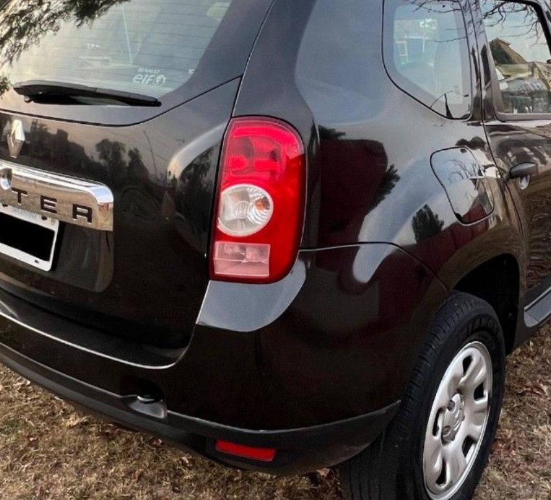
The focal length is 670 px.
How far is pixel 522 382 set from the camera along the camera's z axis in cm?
321

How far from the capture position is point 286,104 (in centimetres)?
164

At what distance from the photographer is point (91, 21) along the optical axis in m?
2.12

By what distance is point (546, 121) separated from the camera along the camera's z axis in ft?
8.78

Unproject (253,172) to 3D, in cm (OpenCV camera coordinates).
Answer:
(-5, -19, 162)

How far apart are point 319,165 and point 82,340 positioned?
0.83 meters

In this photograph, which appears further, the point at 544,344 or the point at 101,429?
the point at 544,344

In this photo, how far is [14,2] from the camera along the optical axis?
98.1 inches

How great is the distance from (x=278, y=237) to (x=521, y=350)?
240 centimetres

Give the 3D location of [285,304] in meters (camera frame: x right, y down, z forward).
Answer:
(0.02, 0.13, 1.61)

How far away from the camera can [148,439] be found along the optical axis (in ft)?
8.95

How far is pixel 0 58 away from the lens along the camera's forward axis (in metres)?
2.32

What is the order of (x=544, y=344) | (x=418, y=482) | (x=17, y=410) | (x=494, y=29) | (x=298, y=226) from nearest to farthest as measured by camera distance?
(x=298, y=226)
(x=418, y=482)
(x=494, y=29)
(x=17, y=410)
(x=544, y=344)

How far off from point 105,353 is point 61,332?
191mm

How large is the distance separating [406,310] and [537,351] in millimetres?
2085

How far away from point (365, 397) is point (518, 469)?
3.82 ft

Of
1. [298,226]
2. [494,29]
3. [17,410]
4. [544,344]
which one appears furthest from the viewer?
[544,344]

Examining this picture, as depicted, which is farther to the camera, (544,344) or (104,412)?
(544,344)

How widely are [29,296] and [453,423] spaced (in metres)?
1.39

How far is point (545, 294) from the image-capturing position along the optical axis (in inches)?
114

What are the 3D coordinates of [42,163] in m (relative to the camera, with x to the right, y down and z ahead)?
(-0.65, -0.24, 1.92)

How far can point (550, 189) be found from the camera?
103 inches

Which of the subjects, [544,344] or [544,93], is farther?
[544,344]
